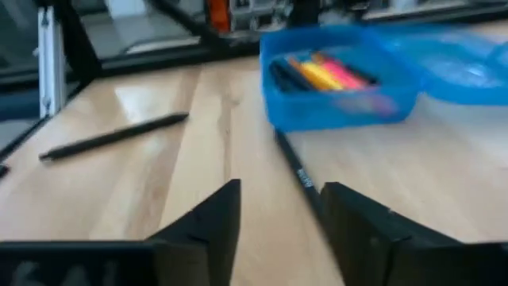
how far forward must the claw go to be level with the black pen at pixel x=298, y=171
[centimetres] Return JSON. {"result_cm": 7.7}
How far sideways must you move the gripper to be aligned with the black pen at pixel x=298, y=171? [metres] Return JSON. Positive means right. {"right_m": 0.021}
